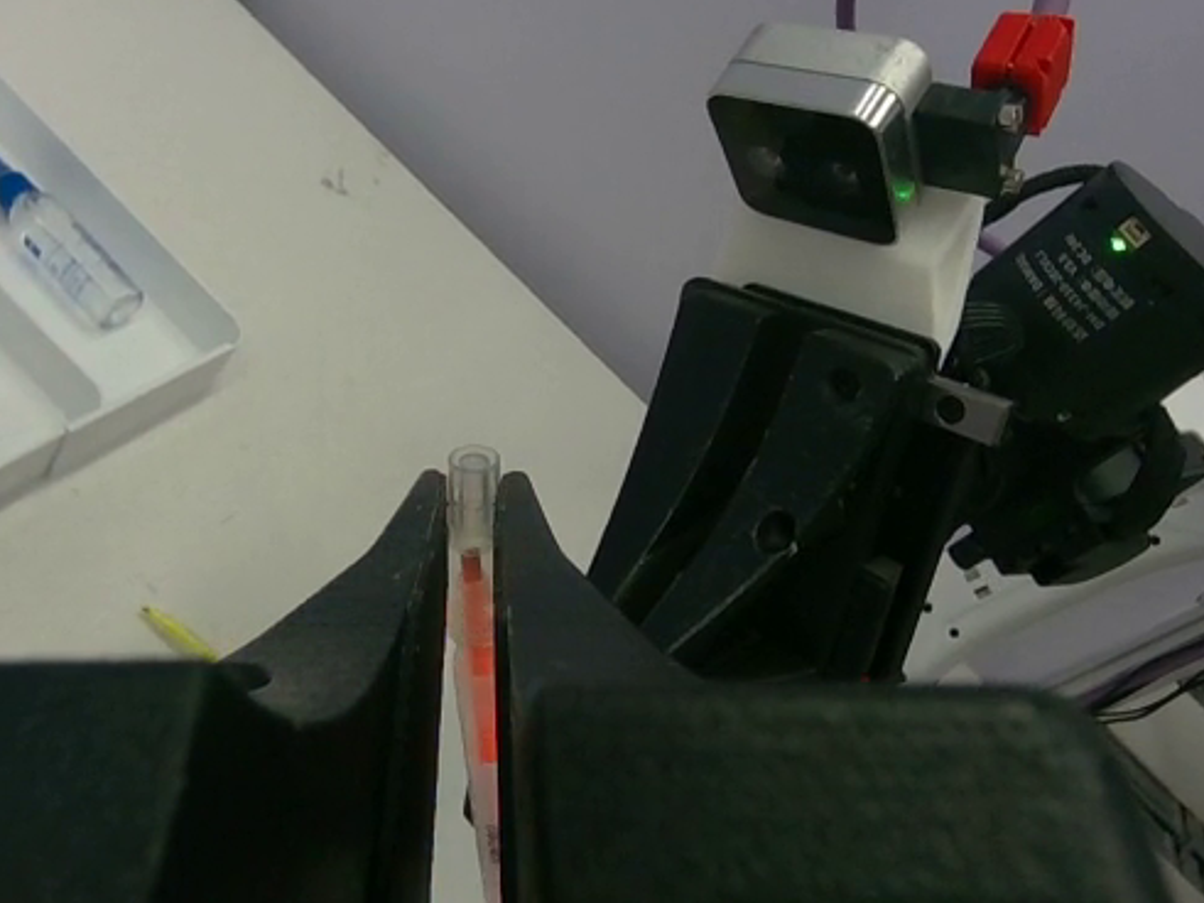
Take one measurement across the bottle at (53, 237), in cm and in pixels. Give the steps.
True size ~ 3.5 cm
Opposite edges: (29, 262), (73, 218)
Size in the image = sqrt((73 - 29)**2 + (262 - 218)**2) = 62 px
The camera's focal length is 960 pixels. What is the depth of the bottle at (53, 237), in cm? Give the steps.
Depth = focal length * true size / size in the image = 960 * 3.5 / 62 = 54.2 cm
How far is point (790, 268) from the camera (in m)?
0.226
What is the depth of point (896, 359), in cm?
19.4
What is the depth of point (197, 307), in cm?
57.9
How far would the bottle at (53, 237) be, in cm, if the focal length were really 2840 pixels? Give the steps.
Depth = focal length * true size / size in the image = 2840 * 3.5 / 62 = 160.3 cm
